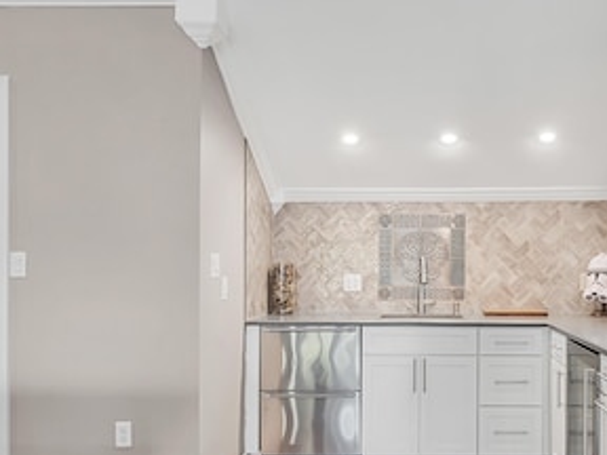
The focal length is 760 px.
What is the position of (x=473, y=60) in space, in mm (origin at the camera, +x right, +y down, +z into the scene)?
(845, -828, 3776)

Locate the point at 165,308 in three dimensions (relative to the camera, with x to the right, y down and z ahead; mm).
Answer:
(-607, 372, 3550)

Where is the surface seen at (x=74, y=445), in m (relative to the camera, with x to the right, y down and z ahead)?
(-1.01, 0.99, 3.55)

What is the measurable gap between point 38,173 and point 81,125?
0.94 ft

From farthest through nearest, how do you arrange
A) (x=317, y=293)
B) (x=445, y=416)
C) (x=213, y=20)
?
(x=317, y=293) > (x=445, y=416) > (x=213, y=20)

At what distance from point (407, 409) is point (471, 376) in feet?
1.32

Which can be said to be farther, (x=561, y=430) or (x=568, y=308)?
(x=568, y=308)

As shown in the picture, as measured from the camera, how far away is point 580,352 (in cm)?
320

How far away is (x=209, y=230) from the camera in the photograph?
372cm

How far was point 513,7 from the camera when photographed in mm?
3466

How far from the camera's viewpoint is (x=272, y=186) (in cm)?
495

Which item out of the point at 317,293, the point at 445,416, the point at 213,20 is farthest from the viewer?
the point at 317,293

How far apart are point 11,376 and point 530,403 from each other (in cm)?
260

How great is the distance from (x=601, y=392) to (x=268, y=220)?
271cm

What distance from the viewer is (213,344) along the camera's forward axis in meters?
3.75

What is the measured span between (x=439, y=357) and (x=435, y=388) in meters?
0.18

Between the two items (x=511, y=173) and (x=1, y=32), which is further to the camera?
(x=511, y=173)

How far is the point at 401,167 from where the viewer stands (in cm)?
471

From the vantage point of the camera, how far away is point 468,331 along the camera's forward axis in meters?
4.15

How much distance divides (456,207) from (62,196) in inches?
95.0

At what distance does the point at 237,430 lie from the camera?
415 centimetres

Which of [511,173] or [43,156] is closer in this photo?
[43,156]

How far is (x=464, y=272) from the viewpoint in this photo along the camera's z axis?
4881 mm
